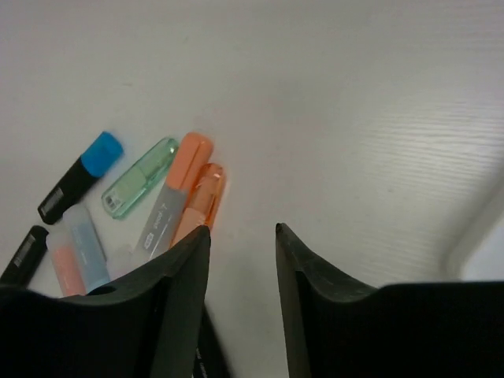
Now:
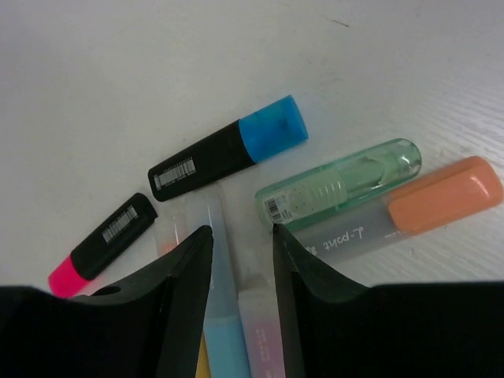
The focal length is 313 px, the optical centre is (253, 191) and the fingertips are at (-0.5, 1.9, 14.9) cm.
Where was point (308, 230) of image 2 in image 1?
[132, 209]
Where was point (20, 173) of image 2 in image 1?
out of view
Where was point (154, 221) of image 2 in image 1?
[47, 237]
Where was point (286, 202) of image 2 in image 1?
[115, 194]
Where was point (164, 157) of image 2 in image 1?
[45, 195]
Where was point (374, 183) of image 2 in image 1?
[158, 167]
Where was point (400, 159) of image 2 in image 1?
[167, 149]
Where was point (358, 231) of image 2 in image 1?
[164, 207]
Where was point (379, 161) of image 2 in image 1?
[157, 154]
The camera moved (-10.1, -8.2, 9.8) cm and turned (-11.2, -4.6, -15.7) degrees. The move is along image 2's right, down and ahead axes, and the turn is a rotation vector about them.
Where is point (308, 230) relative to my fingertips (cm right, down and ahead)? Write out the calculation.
Match in image 1: (132, 209)
Lens distortion: small
With the camera's turn undone = (132, 209) rotated by (11.2, 4.6, 15.7) degrees = (166, 119)
Shift in x = 166 - 308 = -142 px
Pixels from centre = 166 - 253 = -87 px
Depth = (focal length * move right - pixels from centre * move ahead) / shift = (313 * (-10.1) - (-87) * 9.8) / (-142) = (-3161.3 - (-852.6)) / (-142) = -2308.7 / (-142) = 16.3 cm
Right of the camera = (x - centre x) * depth / focal length = (308 - 253) * 16.3 / 313 = 2.9 cm
Down from the camera = (y - centre y) * depth / focal length = (230 - 191) * 16.3 / 313 = 2.0 cm
Offset = (right, down, depth) - fingertips = (2.9, 2.0, 16.3) - (-0.5, 1.9, 14.9) = (3.4, 0.1, 1.4) cm
Between the fingers? maybe
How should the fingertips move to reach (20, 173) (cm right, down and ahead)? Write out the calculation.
Match in image 1: out of view, so can't triangulate
Estimated depth ~ 26.8 cm
Right of the camera ~ -20.3 cm
Down from the camera ~ -1.5 cm
Offset = (right, down, depth) - fingertips = (-20.3, -1.5, 26.8) - (-0.5, 1.9, 14.9) = (-19.8, -3.4, 11.9) cm
Between the fingers? no
